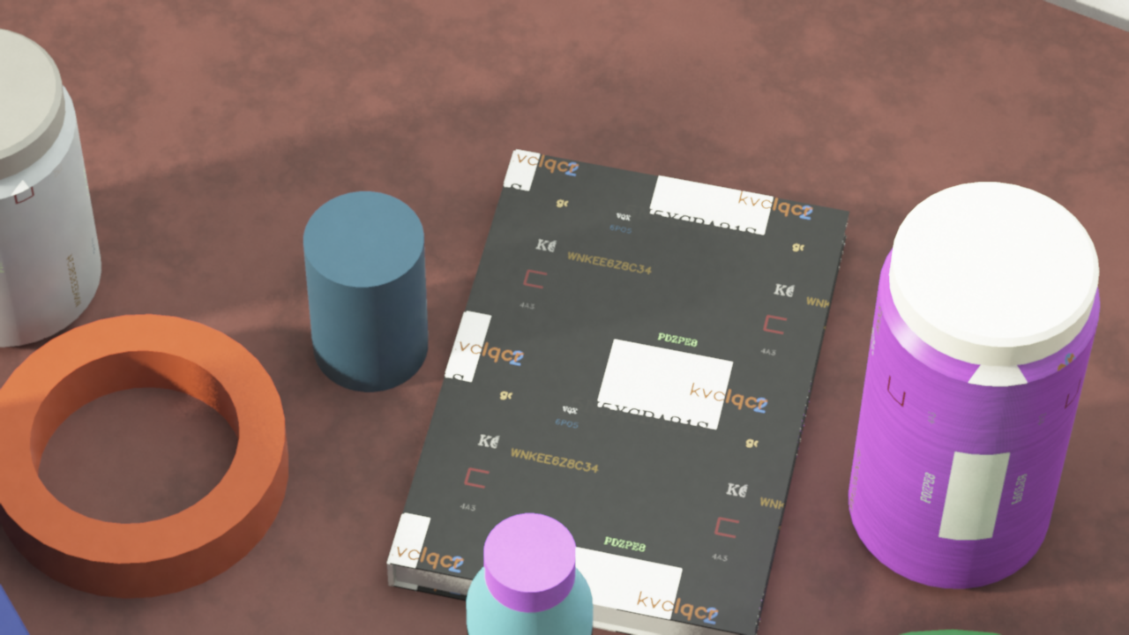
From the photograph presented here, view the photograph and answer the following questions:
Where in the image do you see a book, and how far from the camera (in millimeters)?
(629,392), 1207 millimeters

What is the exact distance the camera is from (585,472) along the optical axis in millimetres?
1186

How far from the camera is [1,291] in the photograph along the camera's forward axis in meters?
1.201

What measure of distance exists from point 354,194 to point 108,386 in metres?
0.120

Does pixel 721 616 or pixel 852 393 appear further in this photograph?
pixel 852 393

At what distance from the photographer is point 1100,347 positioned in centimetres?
124.1

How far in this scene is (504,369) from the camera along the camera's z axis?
121.2cm

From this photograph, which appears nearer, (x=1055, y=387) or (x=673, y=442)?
(x=1055, y=387)

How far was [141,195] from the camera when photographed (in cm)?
128.0

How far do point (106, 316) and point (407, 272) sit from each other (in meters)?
0.137

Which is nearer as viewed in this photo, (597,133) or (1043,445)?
(1043,445)

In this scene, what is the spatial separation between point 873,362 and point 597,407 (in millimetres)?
132

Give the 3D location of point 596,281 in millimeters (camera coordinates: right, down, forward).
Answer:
(12, -14, 1237)

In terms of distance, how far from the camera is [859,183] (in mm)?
1286

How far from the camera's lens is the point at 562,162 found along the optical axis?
4.168ft

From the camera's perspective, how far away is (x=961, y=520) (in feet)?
3.719

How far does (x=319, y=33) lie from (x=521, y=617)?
0.351m

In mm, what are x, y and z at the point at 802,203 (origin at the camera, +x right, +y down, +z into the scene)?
(92, -44, 1260)
